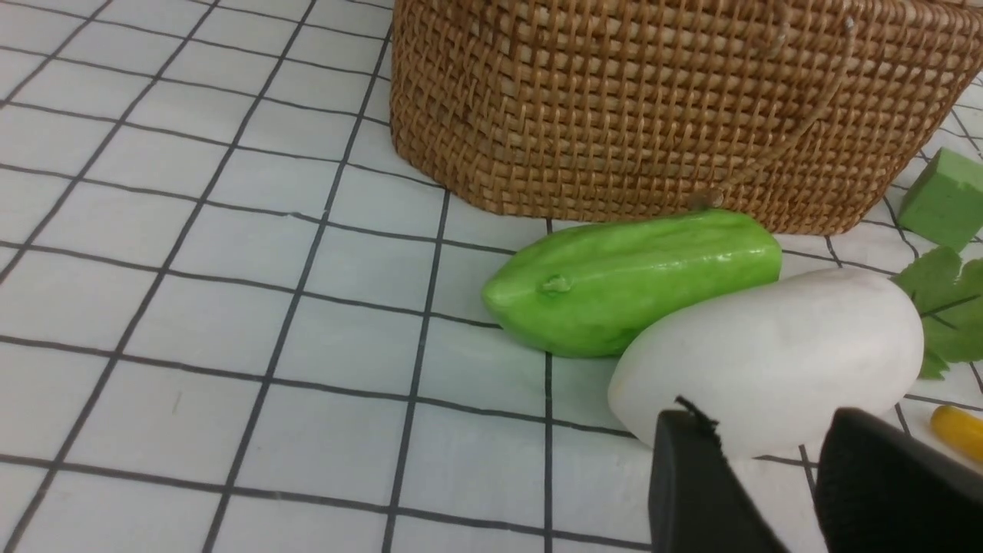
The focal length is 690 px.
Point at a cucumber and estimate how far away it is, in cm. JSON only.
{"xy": [578, 293], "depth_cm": 23.2}
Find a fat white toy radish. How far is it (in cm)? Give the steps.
Location: (796, 348)
Edges: (613, 411), (921, 326)
Size in pixels = √((921 − 613)² + (411 − 326)²) = 320 px
Actual size ≈ 10.3 cm
Depth = focal length × actual size ÷ size in pixels = 690 × 10.3 ÷ 320 = 22.2 cm
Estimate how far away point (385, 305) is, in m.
0.254
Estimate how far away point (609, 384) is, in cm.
25.2
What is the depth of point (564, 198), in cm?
29.8
